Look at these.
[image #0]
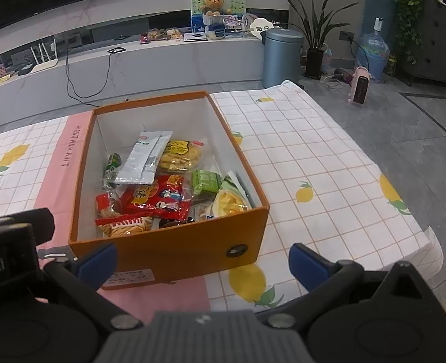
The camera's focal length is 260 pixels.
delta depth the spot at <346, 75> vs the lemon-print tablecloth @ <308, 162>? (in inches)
54.4 inches
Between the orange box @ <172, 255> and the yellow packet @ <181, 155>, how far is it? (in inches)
7.7 inches
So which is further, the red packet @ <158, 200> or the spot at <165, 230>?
the red packet @ <158, 200>
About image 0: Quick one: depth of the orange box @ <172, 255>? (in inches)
11.0 inches
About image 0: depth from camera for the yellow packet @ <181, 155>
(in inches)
16.9 inches
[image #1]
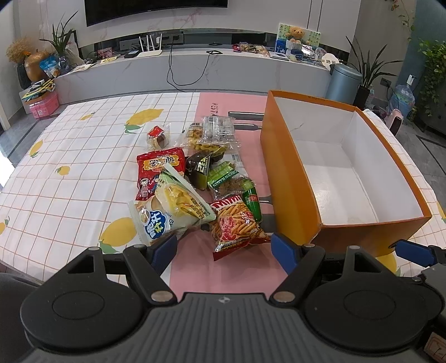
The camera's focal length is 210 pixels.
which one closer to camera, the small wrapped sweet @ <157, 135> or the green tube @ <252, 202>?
the green tube
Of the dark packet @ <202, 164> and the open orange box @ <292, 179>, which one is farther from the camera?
the dark packet
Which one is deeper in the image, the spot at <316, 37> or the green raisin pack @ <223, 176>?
the spot at <316, 37>
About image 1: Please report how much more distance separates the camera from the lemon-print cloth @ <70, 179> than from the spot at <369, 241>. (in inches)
5.7 inches
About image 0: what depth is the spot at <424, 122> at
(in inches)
57.8 inches
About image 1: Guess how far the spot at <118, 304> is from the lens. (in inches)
2.0 inches
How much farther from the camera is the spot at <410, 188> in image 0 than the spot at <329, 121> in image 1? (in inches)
24.1 inches
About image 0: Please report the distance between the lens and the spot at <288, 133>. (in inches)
22.3 inches
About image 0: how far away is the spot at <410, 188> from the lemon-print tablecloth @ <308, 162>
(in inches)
34.6 inches
